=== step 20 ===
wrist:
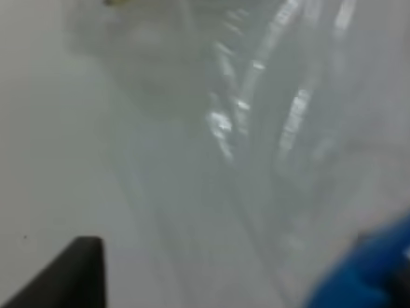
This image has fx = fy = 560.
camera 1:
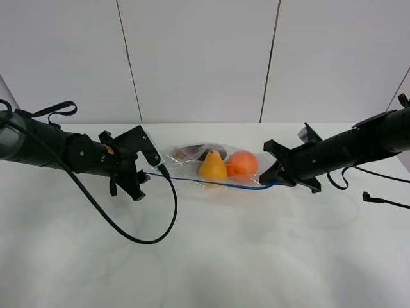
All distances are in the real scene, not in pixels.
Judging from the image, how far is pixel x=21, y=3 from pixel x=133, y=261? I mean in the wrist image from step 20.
About 12.0 centimetres
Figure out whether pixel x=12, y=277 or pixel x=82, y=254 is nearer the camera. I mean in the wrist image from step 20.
Pixel x=82, y=254
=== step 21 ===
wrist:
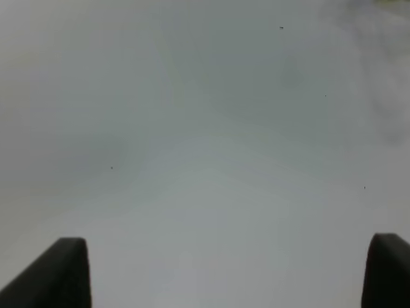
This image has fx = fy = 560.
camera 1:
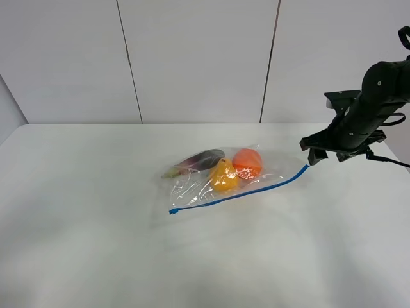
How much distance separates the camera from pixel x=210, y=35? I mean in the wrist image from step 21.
About 48.5 centimetres
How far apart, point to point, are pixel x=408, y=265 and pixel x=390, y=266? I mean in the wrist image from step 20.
About 0.6 centimetres
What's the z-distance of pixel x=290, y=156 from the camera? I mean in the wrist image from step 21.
About 42.5 centimetres
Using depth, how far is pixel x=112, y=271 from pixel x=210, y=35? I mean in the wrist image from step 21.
About 21.9 centimetres
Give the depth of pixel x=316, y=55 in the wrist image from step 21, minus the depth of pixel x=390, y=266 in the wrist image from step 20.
36.8 centimetres
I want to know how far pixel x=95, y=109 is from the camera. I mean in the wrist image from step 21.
About 44.1 centimetres
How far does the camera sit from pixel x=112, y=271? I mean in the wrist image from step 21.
About 37.8 centimetres
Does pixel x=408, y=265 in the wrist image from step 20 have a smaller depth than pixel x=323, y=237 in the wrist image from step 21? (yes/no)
Yes
